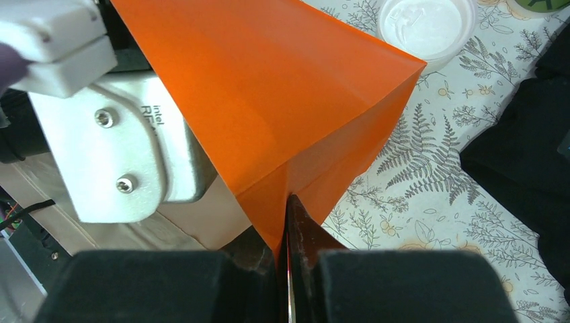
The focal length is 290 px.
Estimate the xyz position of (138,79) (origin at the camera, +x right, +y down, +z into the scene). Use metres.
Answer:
(-0.041, -0.024, 0.079)

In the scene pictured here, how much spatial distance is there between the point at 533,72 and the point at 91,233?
570 millimetres

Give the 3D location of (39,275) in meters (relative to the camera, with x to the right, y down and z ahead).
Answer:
(-0.351, 0.156, 0.407)

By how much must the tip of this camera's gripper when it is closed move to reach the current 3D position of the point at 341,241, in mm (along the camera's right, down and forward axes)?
(62, 68, 177)

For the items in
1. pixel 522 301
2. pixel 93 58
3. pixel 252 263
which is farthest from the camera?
pixel 522 301

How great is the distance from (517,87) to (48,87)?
388 mm

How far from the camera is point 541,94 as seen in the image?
25.9 cm

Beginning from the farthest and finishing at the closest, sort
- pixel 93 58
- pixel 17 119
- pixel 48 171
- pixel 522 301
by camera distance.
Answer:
pixel 48 171 → pixel 522 301 → pixel 17 119 → pixel 93 58

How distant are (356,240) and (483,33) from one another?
269 mm

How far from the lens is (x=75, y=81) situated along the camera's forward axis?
0.07 meters

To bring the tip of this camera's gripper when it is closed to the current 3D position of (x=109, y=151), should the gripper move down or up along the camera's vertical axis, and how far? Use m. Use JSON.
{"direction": "up", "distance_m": 0.022}

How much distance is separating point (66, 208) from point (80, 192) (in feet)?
1.34

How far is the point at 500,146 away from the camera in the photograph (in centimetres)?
27.1

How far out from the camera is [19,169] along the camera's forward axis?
400 millimetres

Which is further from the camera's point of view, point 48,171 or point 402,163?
point 48,171

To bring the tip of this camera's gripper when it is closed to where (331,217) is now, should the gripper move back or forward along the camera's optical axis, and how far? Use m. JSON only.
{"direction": "forward", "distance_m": 0.183}

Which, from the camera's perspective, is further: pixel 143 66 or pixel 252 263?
pixel 143 66

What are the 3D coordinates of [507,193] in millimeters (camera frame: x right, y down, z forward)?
(214, 28, 280)

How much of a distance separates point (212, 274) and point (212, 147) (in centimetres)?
5.7

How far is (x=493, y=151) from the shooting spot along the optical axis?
0.899 feet

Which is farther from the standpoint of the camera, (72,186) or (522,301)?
(522,301)

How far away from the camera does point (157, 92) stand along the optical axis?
8.1cm

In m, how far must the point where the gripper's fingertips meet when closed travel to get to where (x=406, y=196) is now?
0.21

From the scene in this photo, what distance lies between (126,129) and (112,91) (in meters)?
0.01

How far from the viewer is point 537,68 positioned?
28.5cm

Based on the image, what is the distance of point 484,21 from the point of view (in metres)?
0.32

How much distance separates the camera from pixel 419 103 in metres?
0.33
